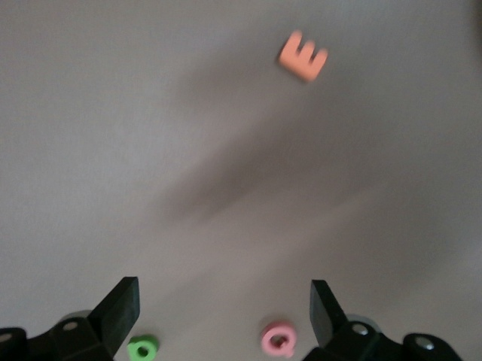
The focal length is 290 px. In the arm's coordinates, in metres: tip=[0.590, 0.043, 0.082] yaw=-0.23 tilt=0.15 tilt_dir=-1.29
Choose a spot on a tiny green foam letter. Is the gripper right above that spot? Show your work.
Tiny green foam letter: pixel (141, 347)
Where the gripper would land: (223, 234)
Error right in the image ≈ -0.080 m
Error up in the image ≈ -0.109 m
Image right, in the arm's axes = (cos(yaw), sin(yaw)) = (cos(-0.23), sin(-0.23)) = (0.974, -0.228)
Image up, in the arm's axes = (-sin(yaw), cos(yaw)) = (0.228, 0.974)
Move = error right × image right + error up × image up = -0.080 × (0.974, -0.228) + (-0.109) × (0.228, 0.974) = (-0.103, -0.088) m
Goal = tip + move = (0.590, 0.043) + (-0.103, -0.088) = (0.487, -0.045) m
Length of the move = √((-0.103)² + (-0.088)²) = 0.135 m
Lined up (within 0.02 m)? 0.135 ≥ 0.02, so no
